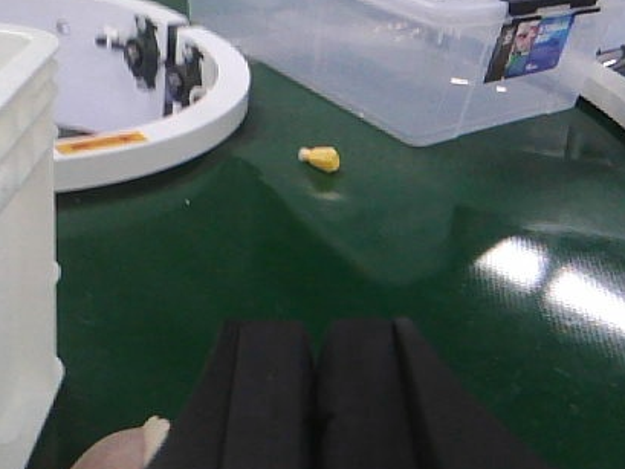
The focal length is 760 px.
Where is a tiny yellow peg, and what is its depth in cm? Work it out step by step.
Location: (323, 159)
Endpoints: (300, 159), (340, 159)
Apparent size = 340 − 300 = 40 px
Real size ≈ 4.3 cm
Distance = focal length × real size / apparent size = 760 × 4.3 / 40 = 81.7 cm
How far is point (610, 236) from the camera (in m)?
0.73
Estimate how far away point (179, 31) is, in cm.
107.2
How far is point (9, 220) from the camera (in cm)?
39.0
